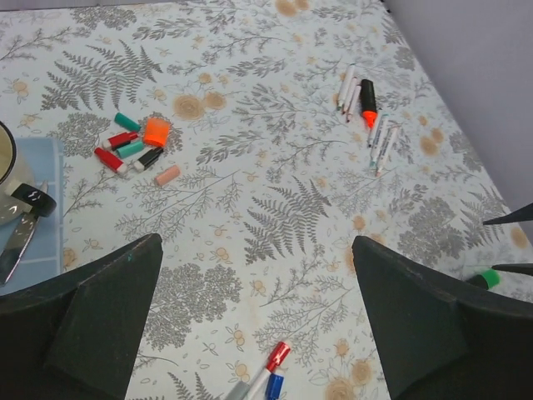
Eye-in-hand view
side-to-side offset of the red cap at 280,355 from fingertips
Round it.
1 in right
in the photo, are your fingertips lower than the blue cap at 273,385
No
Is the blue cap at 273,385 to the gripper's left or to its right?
Right
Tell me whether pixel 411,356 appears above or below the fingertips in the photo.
Below
